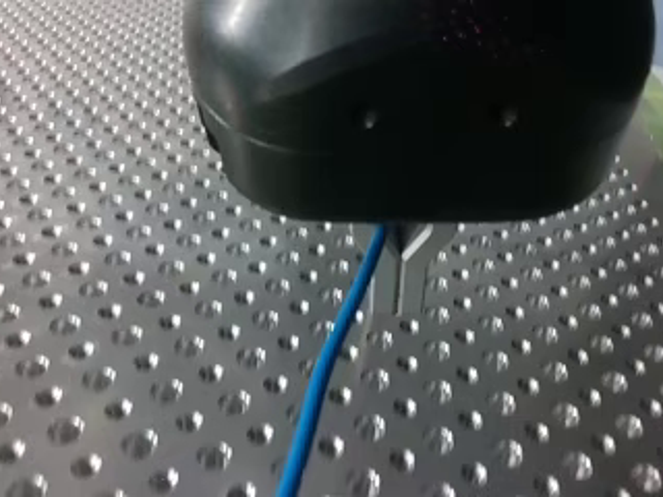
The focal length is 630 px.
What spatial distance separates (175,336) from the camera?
0.670 ft

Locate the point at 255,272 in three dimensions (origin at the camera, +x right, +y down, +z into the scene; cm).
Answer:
(-2.9, 0.9, 24.5)

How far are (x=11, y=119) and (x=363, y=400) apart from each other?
0.822 feet

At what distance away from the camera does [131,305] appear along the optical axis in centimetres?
21.5

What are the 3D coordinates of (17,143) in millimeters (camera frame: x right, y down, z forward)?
(-151, -50, 311)

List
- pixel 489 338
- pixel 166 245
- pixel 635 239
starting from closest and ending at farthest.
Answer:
pixel 489 338 → pixel 166 245 → pixel 635 239

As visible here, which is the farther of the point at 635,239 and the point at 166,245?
the point at 635,239

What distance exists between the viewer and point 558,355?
218mm

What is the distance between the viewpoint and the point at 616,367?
21.6 cm

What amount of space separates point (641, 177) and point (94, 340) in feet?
1.030

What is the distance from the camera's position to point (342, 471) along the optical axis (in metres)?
0.166

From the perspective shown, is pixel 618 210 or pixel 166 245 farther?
pixel 618 210

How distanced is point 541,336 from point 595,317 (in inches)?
1.05

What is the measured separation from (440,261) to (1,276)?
0.164 metres

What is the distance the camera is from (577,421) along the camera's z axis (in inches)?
7.54

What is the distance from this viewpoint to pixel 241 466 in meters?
0.164

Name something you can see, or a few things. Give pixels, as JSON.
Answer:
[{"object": "blue cable", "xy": [328, 363]}]

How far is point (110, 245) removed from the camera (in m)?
0.244
